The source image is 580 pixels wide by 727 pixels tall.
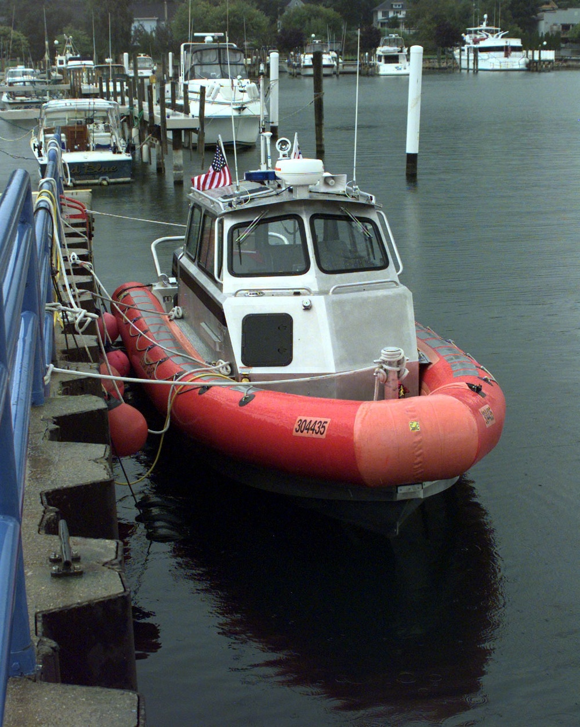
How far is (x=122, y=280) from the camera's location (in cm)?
1628

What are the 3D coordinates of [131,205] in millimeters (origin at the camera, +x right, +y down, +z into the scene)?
(-4402, -4394, 24453)

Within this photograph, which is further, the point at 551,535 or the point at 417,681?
the point at 551,535

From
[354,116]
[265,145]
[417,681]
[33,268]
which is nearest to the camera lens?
[33,268]

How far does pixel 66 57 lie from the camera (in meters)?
60.3

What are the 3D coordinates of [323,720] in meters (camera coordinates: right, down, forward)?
(0.21, 2.19, 5.40)

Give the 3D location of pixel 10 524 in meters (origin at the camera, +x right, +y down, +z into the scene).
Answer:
(-0.75, 0.43, 2.37)

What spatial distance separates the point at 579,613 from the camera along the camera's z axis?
6371 millimetres

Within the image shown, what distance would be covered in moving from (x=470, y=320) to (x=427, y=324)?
0.67 meters

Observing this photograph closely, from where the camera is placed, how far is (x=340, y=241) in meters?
8.20

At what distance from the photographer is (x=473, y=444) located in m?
6.39

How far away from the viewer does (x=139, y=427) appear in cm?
722

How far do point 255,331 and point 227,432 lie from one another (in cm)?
105

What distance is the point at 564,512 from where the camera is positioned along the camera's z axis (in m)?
7.76

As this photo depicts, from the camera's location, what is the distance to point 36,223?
256 inches

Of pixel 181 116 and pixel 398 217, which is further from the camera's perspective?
pixel 181 116

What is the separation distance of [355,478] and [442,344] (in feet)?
8.20

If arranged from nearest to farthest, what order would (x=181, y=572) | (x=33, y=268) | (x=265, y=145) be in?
(x=33, y=268) → (x=181, y=572) → (x=265, y=145)

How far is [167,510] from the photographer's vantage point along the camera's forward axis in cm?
798

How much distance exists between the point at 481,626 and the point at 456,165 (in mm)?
24321

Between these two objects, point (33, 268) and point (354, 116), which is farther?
point (354, 116)

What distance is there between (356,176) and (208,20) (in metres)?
37.5

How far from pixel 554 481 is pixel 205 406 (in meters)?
3.39
